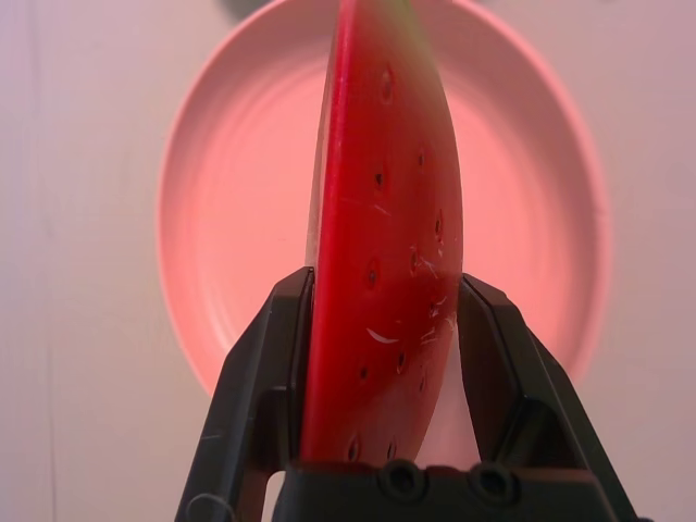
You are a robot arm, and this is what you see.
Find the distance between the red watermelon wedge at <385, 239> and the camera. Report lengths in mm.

88

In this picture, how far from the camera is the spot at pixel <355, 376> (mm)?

85

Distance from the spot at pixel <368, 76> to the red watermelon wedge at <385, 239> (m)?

0.031

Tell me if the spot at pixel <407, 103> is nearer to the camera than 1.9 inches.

Nope.

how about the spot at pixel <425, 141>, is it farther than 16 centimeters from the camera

Nope.

